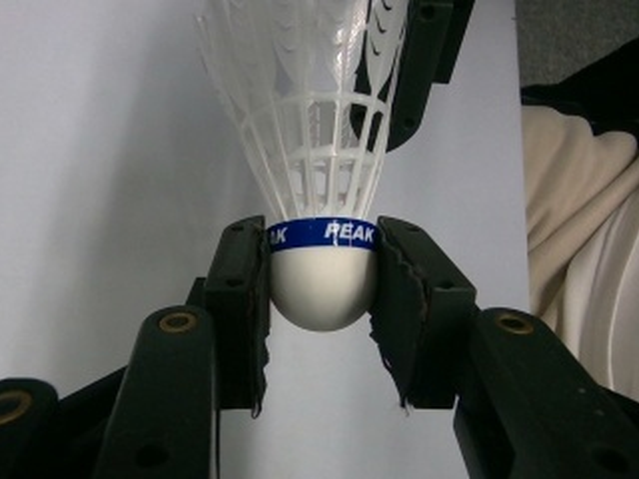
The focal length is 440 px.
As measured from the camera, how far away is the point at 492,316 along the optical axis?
74 millimetres

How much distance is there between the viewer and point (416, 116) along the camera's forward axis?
112 mm

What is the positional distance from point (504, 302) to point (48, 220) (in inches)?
8.75

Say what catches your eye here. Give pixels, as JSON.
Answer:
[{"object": "white plastic shuttlecock", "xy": [322, 286]}]

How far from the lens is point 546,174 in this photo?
0.989ft

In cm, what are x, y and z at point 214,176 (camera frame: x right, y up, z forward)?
(-5.3, 3.1, 21.3)

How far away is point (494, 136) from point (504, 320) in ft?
0.624

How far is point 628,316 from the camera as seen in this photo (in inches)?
9.81

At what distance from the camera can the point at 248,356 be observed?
0.261 feet

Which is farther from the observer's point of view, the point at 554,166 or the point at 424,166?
the point at 554,166

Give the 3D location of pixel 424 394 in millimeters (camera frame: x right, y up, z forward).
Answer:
(19, -29, 83)

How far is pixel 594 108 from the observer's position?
1.174ft

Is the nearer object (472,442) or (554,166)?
(472,442)

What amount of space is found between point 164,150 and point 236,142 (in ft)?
0.120

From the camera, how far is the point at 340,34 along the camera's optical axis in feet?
0.266

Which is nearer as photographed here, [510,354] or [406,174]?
[510,354]

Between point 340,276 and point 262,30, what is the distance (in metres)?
0.049

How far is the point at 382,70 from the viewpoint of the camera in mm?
84
